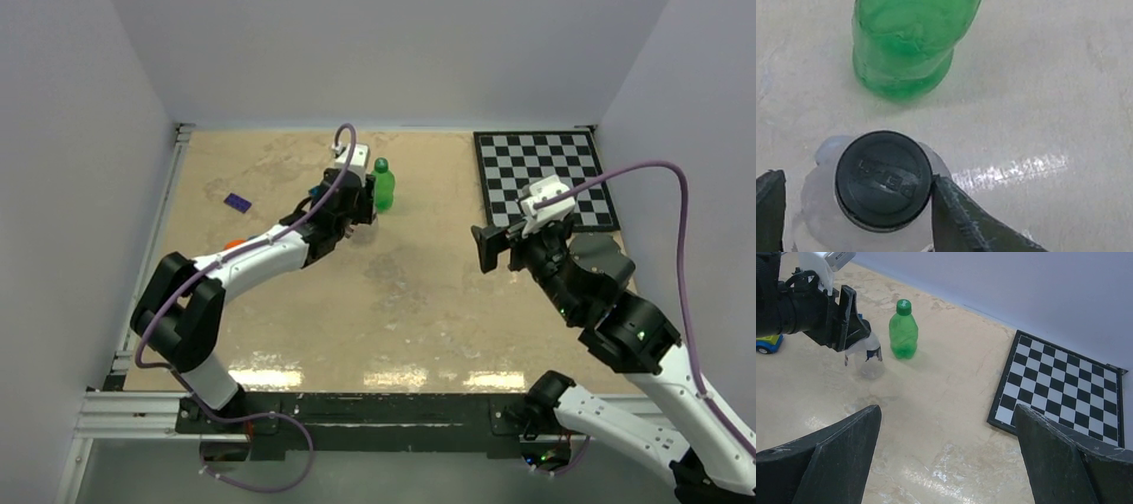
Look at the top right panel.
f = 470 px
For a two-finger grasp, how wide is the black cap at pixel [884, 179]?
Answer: 1.1 inches
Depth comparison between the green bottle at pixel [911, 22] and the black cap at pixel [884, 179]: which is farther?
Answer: the green bottle
